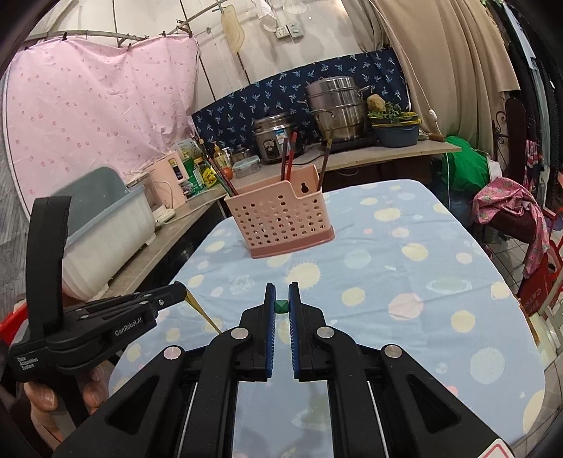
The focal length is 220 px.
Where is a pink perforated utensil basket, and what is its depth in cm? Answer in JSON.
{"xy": [278, 217], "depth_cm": 41.6}
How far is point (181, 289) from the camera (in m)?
0.194
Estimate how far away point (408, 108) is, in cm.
94.8
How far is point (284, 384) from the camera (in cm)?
21.5
